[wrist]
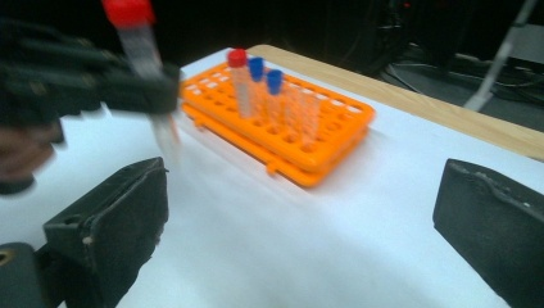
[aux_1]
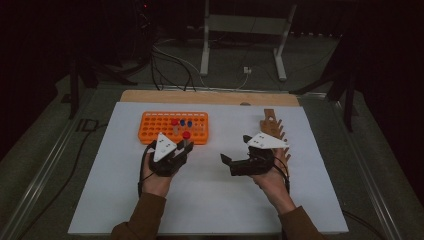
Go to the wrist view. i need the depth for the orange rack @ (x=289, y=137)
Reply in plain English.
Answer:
About 292 millimetres.
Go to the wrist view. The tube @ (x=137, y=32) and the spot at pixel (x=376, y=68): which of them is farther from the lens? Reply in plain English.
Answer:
The spot at pixel (x=376, y=68) is further.
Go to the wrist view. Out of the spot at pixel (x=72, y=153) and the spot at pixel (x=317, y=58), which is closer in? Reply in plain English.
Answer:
The spot at pixel (x=72, y=153) is closer to the camera.
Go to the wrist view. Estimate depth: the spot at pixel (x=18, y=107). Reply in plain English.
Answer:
The spot at pixel (x=18, y=107) sits about 132 millimetres away.
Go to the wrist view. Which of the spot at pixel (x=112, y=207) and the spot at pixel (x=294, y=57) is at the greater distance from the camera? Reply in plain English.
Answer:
The more distant is the spot at pixel (x=294, y=57).
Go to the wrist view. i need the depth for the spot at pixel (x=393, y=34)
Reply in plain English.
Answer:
Looks like 1693 millimetres.
